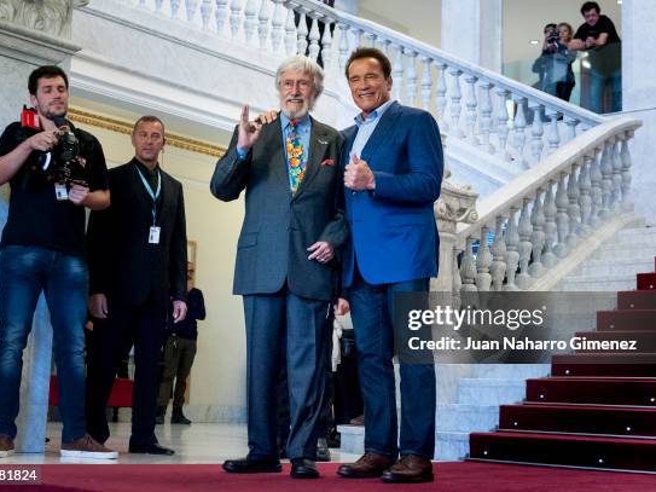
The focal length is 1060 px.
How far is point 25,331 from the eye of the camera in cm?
427

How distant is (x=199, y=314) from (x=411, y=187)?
675cm

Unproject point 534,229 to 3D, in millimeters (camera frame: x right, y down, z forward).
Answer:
(1381, -113, 7106)

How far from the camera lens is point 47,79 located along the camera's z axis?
4.40m

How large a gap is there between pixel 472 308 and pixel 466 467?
1.54 meters

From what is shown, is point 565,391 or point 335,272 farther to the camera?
point 565,391

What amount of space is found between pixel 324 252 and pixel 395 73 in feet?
22.6

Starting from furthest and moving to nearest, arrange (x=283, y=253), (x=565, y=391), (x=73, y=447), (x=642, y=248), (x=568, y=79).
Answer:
(x=568, y=79), (x=642, y=248), (x=565, y=391), (x=73, y=447), (x=283, y=253)

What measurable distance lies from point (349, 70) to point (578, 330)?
3.06m

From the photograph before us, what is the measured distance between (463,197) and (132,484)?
130 inches

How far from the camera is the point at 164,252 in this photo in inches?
197

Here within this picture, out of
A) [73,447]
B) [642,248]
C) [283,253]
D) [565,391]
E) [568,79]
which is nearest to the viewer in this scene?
[283,253]

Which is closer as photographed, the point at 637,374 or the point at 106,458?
the point at 106,458

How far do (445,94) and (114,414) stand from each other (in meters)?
4.38

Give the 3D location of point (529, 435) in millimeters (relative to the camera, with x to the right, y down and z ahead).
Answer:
(914, 859, 4817)

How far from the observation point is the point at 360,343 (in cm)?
360

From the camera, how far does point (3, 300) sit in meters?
4.27

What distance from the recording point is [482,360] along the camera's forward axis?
5.82 m

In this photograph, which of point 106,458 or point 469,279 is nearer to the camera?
point 106,458

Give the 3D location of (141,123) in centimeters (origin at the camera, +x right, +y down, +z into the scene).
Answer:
(-89, -58, 506)

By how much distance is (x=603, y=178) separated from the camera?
8189 mm

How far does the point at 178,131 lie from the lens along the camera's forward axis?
9.71 metres

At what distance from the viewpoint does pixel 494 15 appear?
12595 mm
